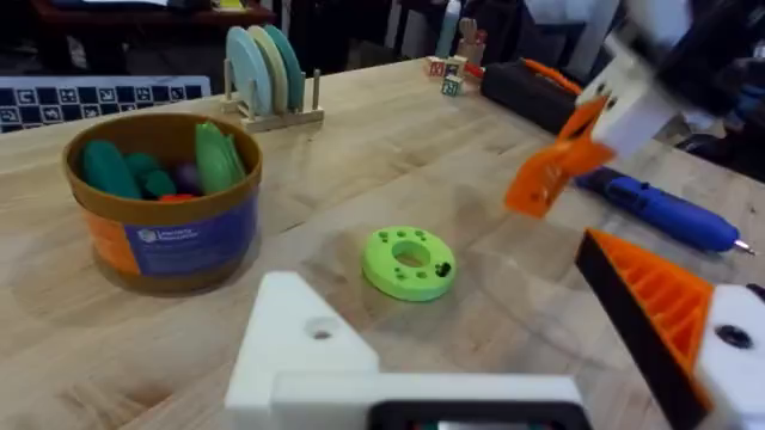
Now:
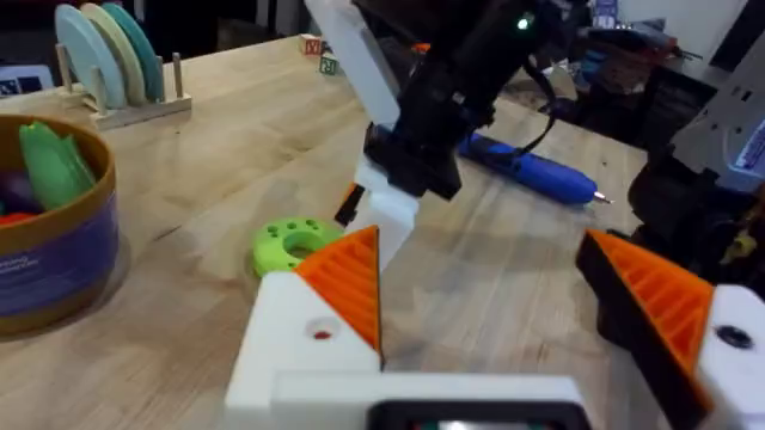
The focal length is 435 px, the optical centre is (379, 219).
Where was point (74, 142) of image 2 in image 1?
[233, 140]
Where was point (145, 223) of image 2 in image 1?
[275, 216]
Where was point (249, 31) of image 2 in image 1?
[377, 53]
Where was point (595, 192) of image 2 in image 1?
[737, 241]
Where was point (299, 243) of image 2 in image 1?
[406, 250]
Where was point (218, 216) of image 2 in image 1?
[336, 217]
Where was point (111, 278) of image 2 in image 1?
[245, 259]
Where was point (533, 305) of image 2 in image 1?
hidden
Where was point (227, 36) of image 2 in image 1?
[357, 57]
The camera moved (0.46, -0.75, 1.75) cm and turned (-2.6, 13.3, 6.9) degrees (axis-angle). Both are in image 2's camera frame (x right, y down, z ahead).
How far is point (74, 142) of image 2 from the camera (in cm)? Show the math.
Same point in image 1: (233, 140)
Lens distortion: small
Corrected for the turn = (233, 140) rotated by (2.6, -13.3, -6.9) degrees = (96, 136)
Disparity in x = 96 - 74 = 22 px
Pixels from centre = 96 - 379 = -283 px
Depth = (focal length · move right - pixels from centre · move ahead) / disparity = (435 · 0.46 - (-283) · 1.75) / 22 = (200.1 - (-495.25)) / 22 = 695.35 / 22 = 31.6 cm
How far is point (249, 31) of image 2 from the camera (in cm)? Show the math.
Same point in image 1: (377, 53)
Lens distortion: small
Corrected for the turn = (377, 53) rotated by (2.6, -13.3, -6.9) degrees = (251, 32)
Disparity in x = 251 - 249 = 2 px, too small to triangulate
Depth ≈ 241.9 cm
